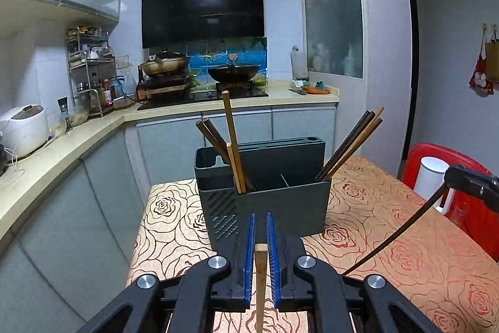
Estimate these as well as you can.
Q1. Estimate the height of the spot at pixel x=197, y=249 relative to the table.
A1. 0 centimetres

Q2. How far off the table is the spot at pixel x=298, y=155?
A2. 15 centimetres

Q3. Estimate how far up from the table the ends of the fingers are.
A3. 20 centimetres

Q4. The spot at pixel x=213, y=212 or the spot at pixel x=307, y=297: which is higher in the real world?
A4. the spot at pixel x=307, y=297

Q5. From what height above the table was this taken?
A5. 29 centimetres

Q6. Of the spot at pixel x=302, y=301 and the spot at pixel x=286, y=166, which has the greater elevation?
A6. the spot at pixel x=302, y=301

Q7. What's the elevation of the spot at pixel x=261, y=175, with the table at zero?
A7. 12 centimetres

